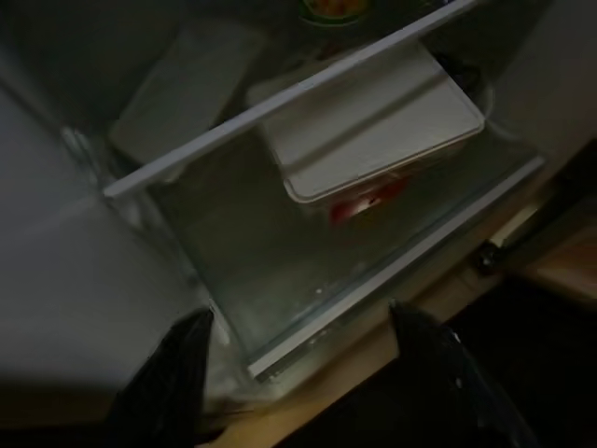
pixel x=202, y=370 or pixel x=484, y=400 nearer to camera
Pixel x=484, y=400
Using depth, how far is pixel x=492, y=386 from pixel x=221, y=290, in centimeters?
Approx. 35.1 centimeters
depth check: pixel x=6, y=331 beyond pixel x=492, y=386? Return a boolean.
True
